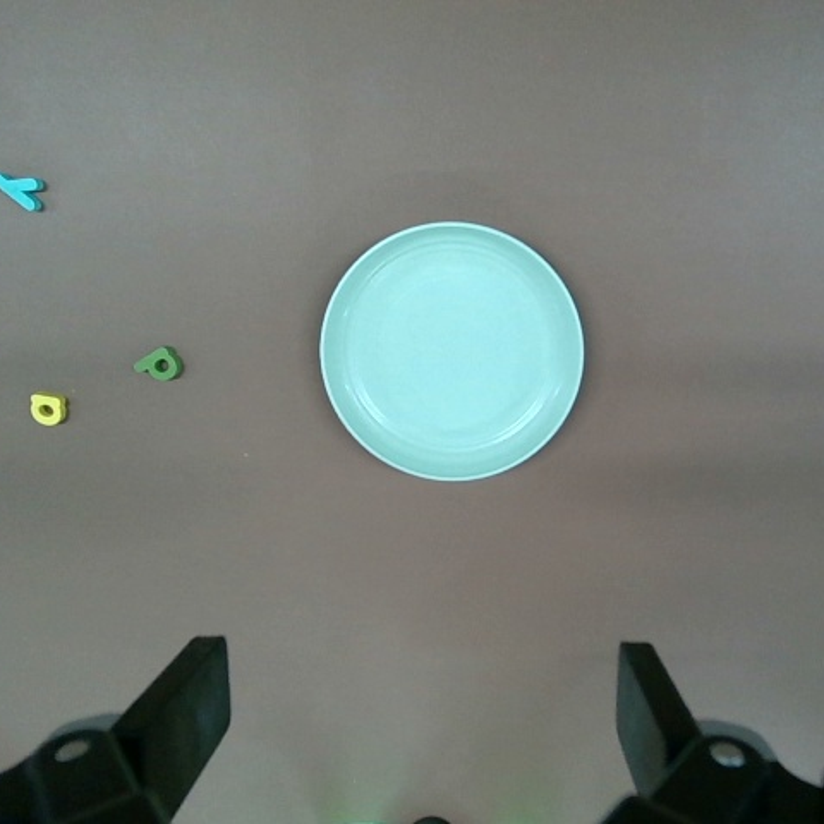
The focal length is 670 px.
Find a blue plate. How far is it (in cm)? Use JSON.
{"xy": [452, 339], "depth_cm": 51.6}
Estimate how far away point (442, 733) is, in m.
0.62
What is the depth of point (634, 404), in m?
0.53
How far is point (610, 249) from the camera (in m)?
0.50
